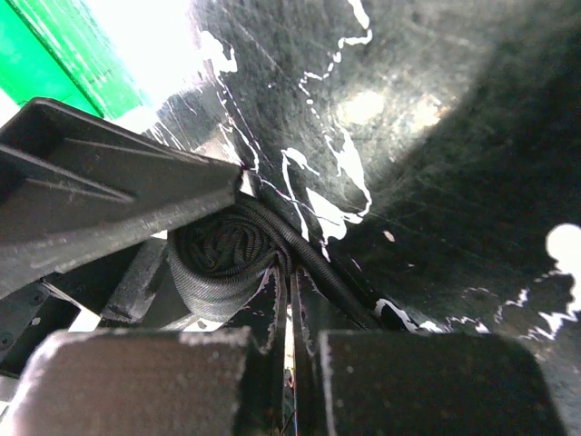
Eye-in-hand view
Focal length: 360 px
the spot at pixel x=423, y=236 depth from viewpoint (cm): 6.6
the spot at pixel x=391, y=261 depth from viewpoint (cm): 8.5
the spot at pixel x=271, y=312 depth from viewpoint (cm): 9.3
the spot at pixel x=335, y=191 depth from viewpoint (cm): 8.2
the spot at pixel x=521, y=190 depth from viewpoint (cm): 4.3
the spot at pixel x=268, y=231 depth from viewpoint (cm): 13.4
